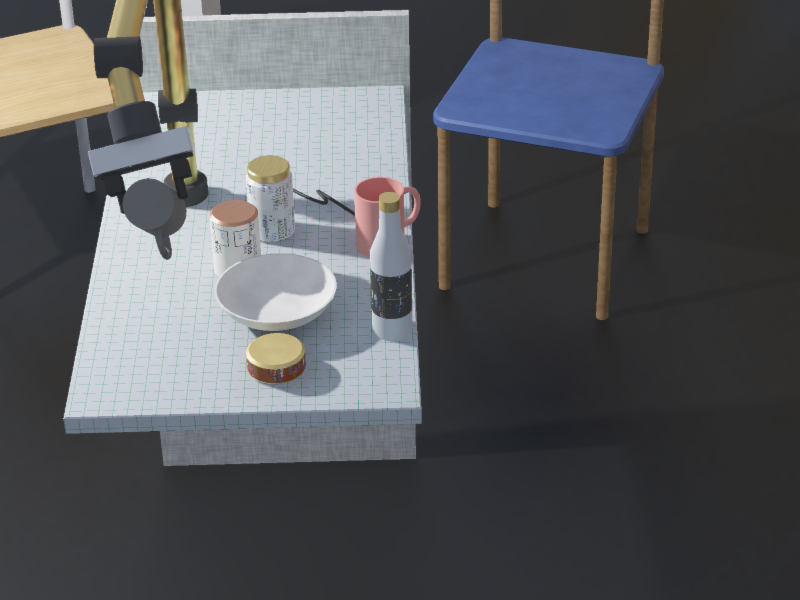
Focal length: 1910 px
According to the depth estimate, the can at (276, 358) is 8.9 feet from the camera.
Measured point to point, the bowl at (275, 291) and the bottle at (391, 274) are 0.8 feet apart.
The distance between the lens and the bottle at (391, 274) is 9.0 feet.
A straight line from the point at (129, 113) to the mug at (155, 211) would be 0.5 feet long.
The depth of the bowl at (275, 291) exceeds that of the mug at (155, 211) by 1.4 feet.
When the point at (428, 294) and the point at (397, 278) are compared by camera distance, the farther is the point at (428, 294).
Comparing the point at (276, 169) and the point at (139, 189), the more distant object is the point at (276, 169).
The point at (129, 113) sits 8.2 feet from the camera.
